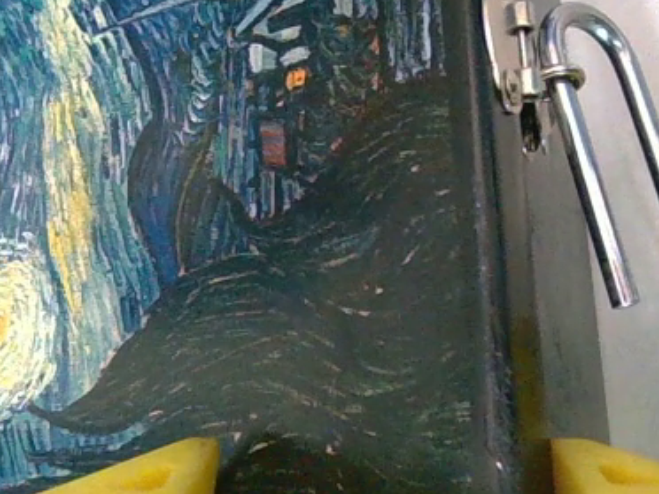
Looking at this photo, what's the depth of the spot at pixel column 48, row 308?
Around 116 mm.
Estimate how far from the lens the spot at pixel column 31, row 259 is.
It's about 120 mm away.
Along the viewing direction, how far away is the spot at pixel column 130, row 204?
It's 110 mm away.
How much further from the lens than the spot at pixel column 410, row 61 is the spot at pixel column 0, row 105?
The spot at pixel column 0, row 105 is 43 mm farther back.
